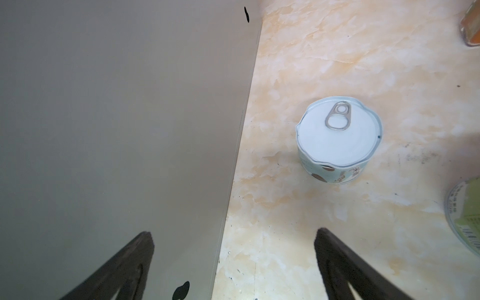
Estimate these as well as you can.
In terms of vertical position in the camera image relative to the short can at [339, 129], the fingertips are further down.
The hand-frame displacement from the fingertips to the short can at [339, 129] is 106 mm right, 23 mm up and 90 mm forward.
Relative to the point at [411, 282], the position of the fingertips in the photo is higher.
